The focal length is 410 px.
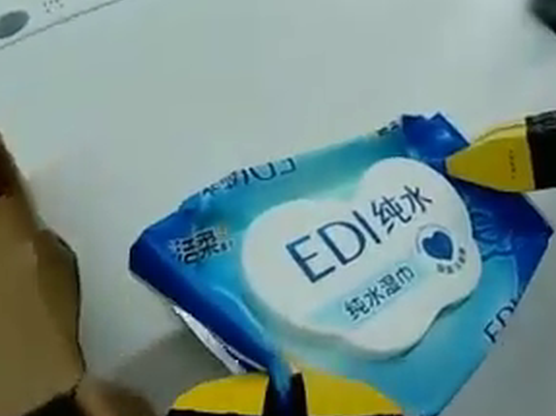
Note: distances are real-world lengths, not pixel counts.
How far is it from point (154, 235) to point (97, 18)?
26.4cm

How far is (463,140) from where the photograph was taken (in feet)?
0.634

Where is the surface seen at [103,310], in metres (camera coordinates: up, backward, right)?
(-0.053, -0.190, -0.088)

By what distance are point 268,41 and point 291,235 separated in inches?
8.53

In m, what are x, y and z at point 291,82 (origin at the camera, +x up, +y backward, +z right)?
(0.092, -0.290, 0.010)

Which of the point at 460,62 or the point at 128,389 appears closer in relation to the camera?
the point at 128,389

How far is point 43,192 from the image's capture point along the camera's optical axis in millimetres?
214

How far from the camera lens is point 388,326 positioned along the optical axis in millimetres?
136

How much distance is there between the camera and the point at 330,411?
86mm

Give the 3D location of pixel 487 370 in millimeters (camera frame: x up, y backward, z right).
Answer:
(-97, -203, 120)

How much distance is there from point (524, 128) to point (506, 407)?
0.159 metres

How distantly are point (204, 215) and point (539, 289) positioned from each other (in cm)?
23.0

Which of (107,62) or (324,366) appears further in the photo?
(107,62)

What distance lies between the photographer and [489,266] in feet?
0.546

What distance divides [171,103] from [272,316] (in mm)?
183

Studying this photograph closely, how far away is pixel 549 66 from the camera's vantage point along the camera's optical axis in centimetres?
38.8

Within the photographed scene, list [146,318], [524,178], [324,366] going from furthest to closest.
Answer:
1. [146,318]
2. [524,178]
3. [324,366]

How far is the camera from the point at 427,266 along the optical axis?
6.10 inches

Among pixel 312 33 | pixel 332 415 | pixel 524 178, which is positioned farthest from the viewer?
pixel 312 33

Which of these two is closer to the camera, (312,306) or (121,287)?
(312,306)

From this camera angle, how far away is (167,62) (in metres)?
0.281

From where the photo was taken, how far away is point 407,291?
14.6cm

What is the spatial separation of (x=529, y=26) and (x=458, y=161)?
0.420 m
